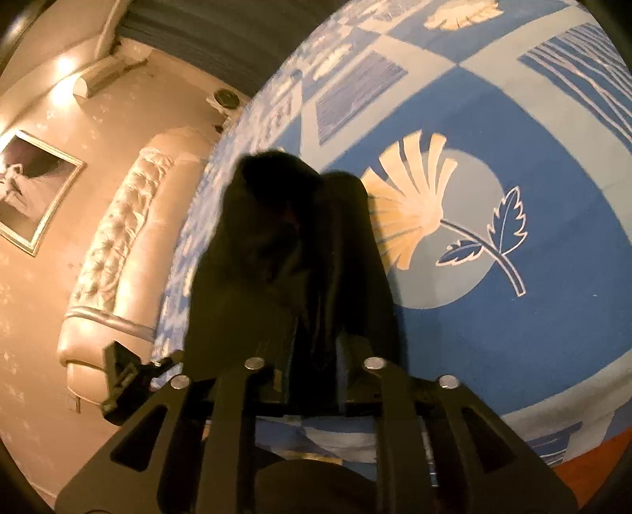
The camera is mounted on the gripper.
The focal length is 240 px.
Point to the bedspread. (513, 316)
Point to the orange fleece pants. No orange fleece pants visible.
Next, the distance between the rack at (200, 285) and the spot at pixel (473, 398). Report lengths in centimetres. Not in frame.
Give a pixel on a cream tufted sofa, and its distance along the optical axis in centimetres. (122, 257), 102.3 cm
